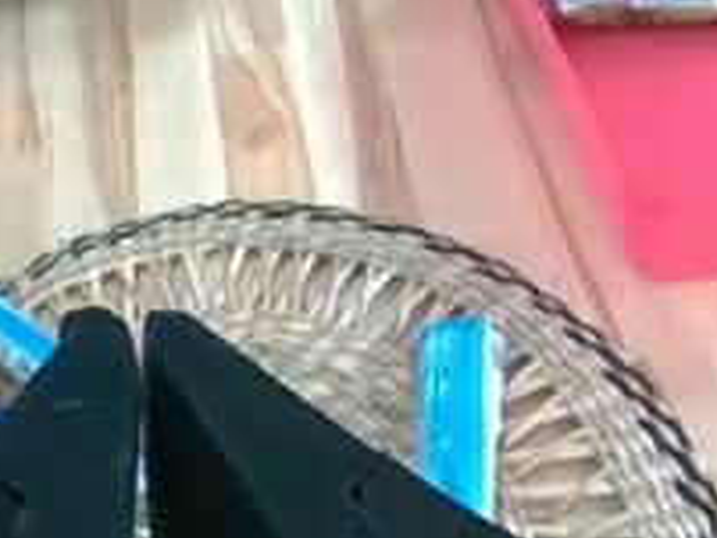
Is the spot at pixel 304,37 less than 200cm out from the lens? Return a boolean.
True
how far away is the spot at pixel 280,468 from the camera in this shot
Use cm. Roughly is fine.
It's roughly 8cm from the lens.
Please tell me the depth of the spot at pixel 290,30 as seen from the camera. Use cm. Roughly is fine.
Roughly 63cm from the viewpoint.
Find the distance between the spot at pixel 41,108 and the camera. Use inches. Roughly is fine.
I'd say 25in.
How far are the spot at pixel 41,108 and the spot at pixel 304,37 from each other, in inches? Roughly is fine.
About 6in apart.
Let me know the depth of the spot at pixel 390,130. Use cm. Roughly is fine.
Around 58cm.
